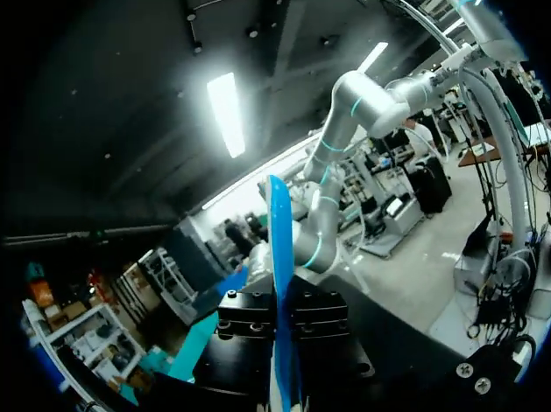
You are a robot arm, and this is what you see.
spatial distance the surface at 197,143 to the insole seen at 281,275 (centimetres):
353
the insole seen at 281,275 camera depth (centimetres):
10
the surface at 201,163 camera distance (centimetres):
380
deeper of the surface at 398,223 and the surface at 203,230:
surface at 203,230
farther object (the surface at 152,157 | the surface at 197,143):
surface at 197,143
